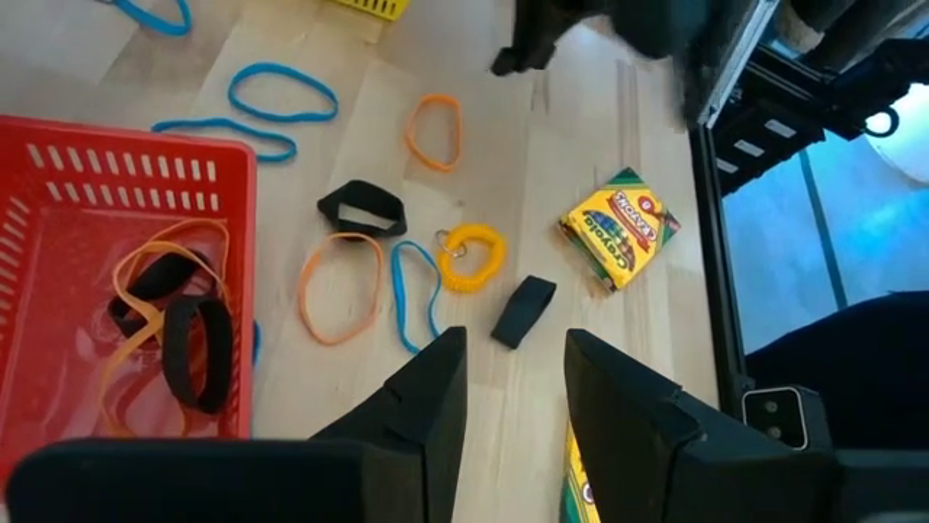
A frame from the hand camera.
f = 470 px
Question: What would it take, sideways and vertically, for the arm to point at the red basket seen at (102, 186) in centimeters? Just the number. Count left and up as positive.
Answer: (+19.6, +1.3)

